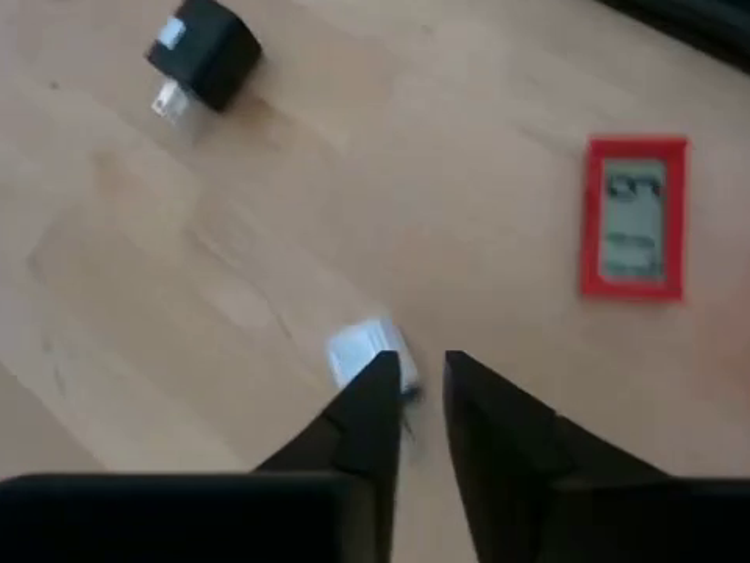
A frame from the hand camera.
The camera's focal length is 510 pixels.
Looking at this photo, what's the depth of the black plug, in cm? A rough figure will do.
Answer:
22 cm.
you're the gripper. is the grey display at (x=633, y=241) less than 7 cm from your fingertips?
Answer:
No.
Relative to the gripper, how far over to the left or right is the black plug, in cm? A rough figure will do.
Answer:
Left: 8 cm.
On the wrist camera, does the arm need to shift up or down to be pointed dead at the black plug?
Answer:
Up.
